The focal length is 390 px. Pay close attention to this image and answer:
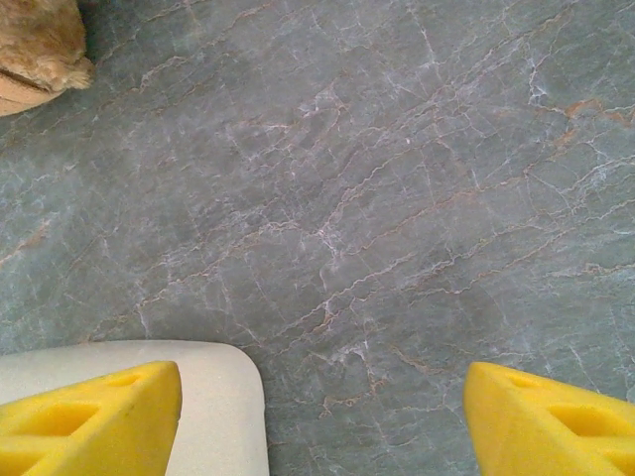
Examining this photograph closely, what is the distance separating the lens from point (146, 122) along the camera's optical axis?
28.4cm

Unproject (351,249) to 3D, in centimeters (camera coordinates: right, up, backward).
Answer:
(1.8, -0.9, -23.3)

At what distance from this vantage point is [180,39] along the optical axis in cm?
28.1

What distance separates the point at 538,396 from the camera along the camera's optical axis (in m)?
0.076

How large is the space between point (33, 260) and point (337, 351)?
258 mm

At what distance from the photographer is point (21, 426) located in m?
0.065

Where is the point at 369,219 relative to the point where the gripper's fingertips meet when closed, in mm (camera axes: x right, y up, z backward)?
(28, 44, -138)

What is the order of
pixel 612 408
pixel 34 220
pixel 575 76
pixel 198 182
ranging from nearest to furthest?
pixel 612 408
pixel 575 76
pixel 198 182
pixel 34 220

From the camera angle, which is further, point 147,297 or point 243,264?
point 147,297

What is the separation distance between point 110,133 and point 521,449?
1.051 feet

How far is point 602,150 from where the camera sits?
0.651 ft

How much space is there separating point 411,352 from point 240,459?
0.368 ft

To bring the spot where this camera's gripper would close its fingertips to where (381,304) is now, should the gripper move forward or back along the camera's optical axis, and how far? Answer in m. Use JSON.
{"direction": "forward", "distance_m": 0.133}

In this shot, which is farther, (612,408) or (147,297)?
(147,297)

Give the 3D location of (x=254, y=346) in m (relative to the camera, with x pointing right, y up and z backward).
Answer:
(-0.043, -0.071, -0.247)

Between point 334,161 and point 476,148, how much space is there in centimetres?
8.2

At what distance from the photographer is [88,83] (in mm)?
299

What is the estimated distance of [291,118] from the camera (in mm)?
251

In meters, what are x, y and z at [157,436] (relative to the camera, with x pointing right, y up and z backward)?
(-0.035, -0.043, -0.082)

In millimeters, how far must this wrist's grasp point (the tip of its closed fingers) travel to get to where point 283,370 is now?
157

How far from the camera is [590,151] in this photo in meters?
0.200

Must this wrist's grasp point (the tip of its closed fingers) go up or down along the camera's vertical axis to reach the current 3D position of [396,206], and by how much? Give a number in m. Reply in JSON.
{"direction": "up", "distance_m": 0.052}

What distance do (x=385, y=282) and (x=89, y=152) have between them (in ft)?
0.808

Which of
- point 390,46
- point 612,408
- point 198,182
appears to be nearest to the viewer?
point 612,408

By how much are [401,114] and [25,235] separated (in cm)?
30.9

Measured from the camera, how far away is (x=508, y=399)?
7.4 cm
